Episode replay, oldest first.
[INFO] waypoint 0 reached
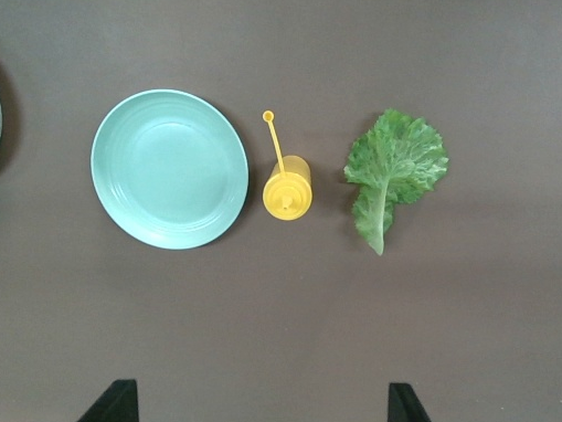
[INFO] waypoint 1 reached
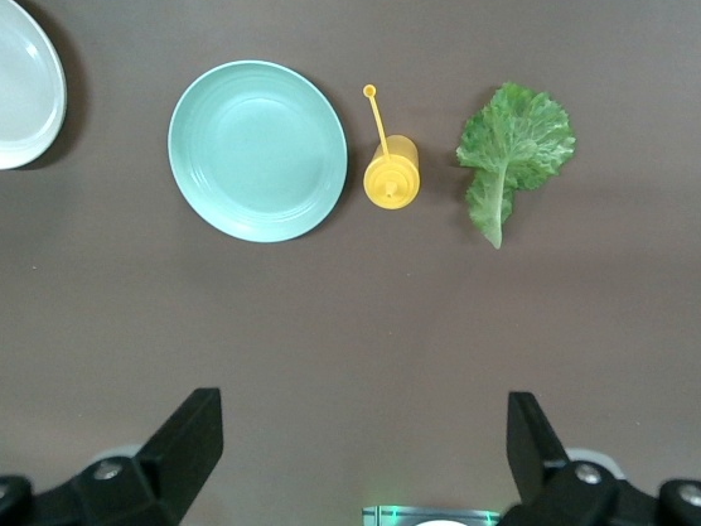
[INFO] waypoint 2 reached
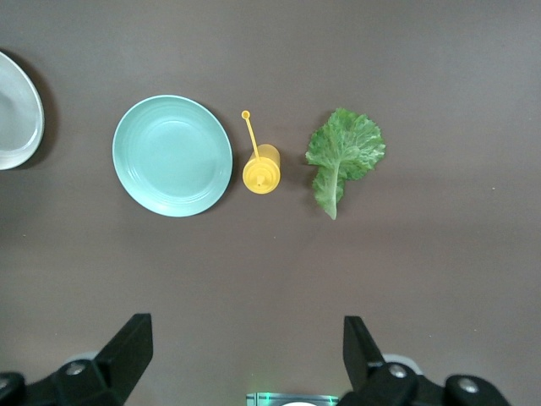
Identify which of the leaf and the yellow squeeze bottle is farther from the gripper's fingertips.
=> the leaf
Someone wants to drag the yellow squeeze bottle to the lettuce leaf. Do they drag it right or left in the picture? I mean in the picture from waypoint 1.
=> right
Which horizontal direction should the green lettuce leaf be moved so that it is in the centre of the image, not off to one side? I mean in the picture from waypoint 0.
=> left
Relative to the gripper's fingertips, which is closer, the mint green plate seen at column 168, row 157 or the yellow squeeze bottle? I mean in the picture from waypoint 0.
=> the yellow squeeze bottle
